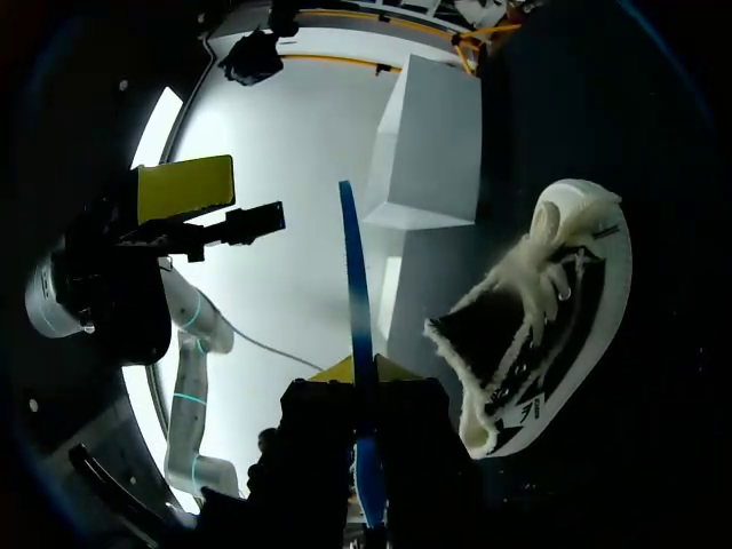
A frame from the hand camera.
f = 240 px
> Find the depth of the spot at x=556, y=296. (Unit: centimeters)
About 11 cm
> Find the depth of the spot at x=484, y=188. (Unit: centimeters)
About 32 cm
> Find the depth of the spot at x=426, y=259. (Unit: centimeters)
About 53 cm
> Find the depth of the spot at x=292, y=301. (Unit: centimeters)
About 155 cm
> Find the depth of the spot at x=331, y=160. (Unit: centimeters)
About 148 cm
